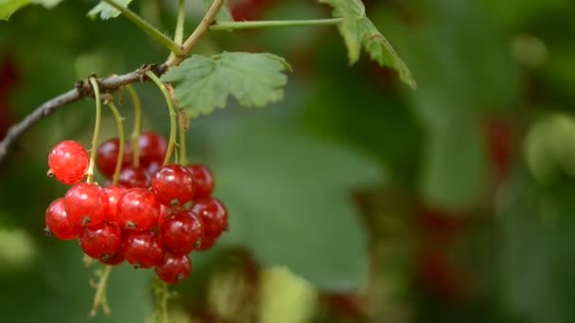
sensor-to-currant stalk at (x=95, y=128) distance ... 24.8 cm
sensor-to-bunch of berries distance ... 23.9 cm
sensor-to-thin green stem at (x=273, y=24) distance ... 24.2 cm
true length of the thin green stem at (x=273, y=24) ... 2.6 cm
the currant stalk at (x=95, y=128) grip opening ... 0.1 cm
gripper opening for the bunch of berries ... 3.6 cm
